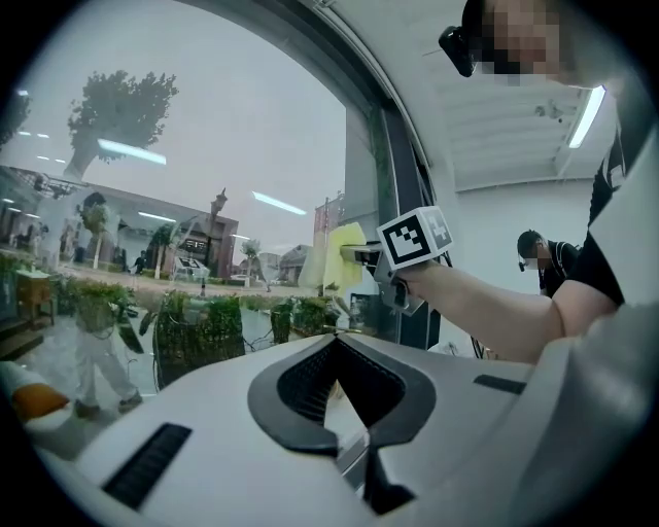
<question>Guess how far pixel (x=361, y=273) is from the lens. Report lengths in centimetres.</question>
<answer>33</answer>
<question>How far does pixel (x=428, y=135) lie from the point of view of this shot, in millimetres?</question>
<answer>1073</answer>
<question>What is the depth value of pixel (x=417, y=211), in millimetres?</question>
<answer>165</answer>
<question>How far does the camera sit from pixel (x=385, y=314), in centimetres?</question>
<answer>63</answer>
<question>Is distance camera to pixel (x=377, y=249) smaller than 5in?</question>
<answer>No.</answer>
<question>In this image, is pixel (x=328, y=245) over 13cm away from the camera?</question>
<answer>Yes.</answer>
